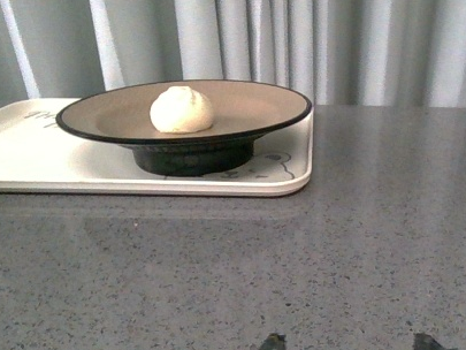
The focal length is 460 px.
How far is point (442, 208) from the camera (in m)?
0.358
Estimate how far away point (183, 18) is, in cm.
59.6
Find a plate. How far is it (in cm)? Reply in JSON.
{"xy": [250, 108], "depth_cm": 48.2}
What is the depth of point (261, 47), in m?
0.599
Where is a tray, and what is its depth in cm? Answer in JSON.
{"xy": [12, 149], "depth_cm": 46.8}
